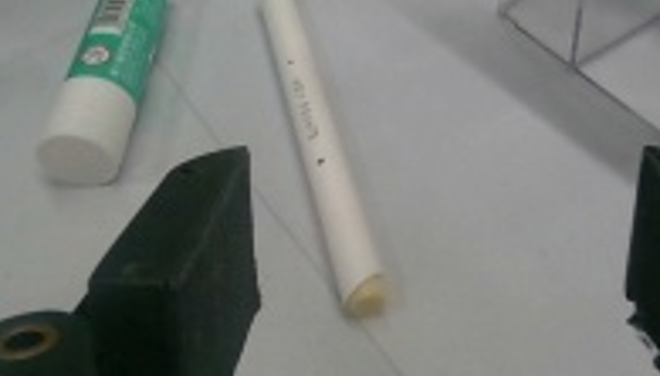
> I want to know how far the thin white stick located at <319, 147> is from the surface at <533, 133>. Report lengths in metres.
about 0.069 m
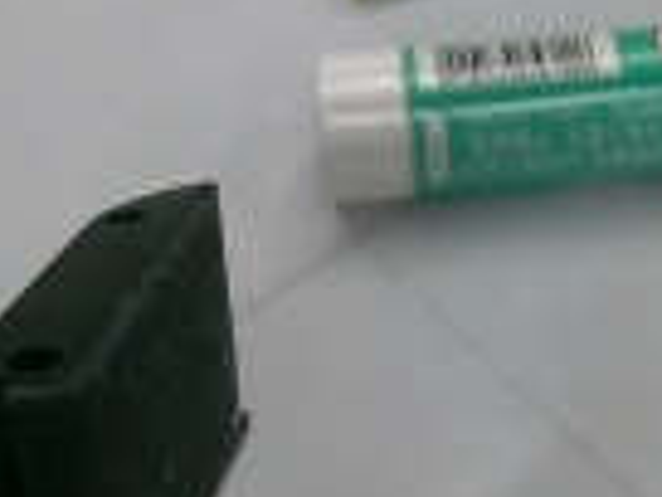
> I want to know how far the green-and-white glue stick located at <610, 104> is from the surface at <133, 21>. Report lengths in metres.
about 0.102 m
